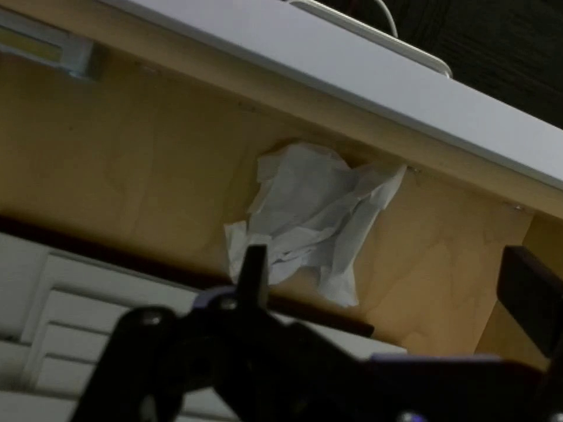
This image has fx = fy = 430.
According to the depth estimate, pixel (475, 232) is 0.30 m from the camera.
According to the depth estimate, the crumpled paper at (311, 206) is 0.25 m from the camera.
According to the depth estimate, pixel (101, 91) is 0.22 m from the camera.
